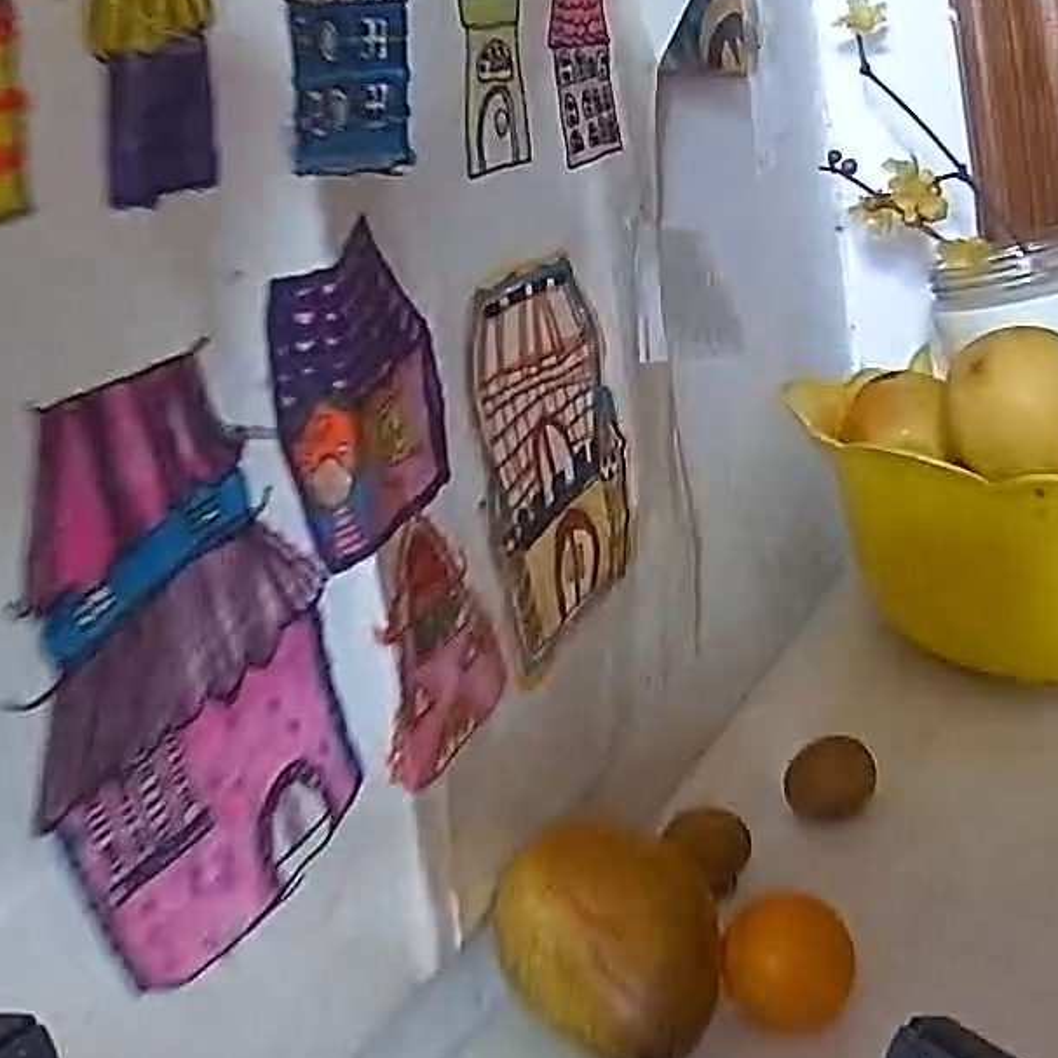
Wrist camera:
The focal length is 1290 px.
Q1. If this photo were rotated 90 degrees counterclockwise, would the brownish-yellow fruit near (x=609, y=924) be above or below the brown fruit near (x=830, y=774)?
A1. Below.

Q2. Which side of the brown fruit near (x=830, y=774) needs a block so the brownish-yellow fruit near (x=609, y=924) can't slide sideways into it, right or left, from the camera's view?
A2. Left.

